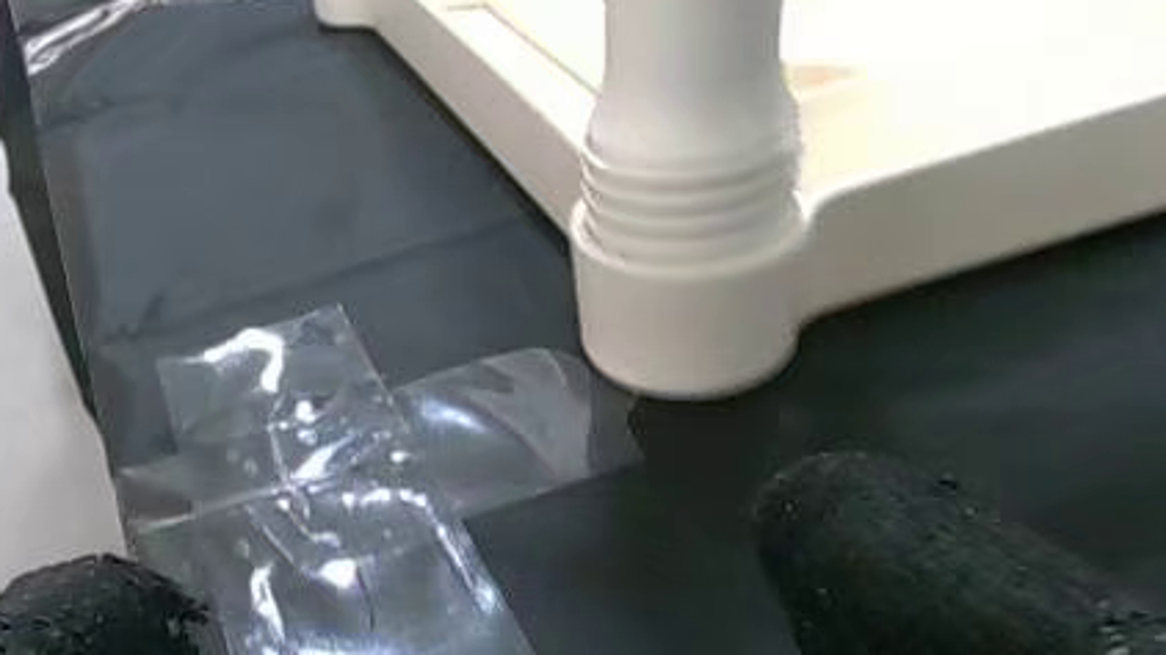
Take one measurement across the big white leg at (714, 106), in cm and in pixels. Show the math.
Real size ~ 4.0 cm
Endpoints: (598, 106), (794, 106)
Size in the image = 794 - 598 = 196 px
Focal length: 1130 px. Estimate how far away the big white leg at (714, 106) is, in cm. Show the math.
Depth = focal length * real size / size in the image = 1130 * 4.0 / 196 = 23.1 cm
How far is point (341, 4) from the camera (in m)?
0.486
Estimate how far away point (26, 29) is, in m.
0.598
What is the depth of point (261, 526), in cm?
25.6
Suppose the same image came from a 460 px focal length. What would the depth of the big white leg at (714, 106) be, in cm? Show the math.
Depth = focal length * real size / size in the image = 460 * 4.0 / 196 = 9.4 cm
